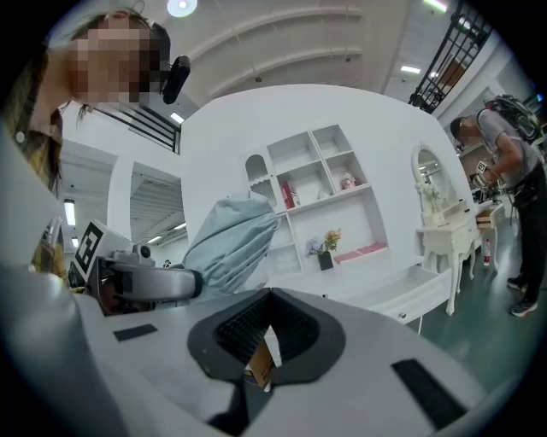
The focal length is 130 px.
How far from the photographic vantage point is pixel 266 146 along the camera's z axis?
103.1 cm

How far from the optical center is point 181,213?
305.7 centimetres

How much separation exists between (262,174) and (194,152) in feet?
4.34

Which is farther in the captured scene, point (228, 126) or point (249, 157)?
point (228, 126)

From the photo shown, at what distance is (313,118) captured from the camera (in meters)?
1.14

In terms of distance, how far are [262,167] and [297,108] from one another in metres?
0.92

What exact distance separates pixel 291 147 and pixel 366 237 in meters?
1.09

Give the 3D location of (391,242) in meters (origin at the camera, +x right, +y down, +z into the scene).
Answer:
(1.016, 0.186, 0.878)

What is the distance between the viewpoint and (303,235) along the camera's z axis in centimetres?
116.0

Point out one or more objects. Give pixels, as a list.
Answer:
- umbrella [227,243]

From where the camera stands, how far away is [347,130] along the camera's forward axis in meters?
1.06

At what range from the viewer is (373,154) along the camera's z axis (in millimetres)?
986

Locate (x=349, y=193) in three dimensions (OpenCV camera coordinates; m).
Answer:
(0.575, -0.216, 0.897)

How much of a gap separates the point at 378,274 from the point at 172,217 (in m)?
4.36

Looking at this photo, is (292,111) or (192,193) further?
(192,193)

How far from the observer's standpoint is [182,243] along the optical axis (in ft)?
12.47

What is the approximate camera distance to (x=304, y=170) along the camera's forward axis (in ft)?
3.39

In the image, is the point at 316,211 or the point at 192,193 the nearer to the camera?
the point at 316,211
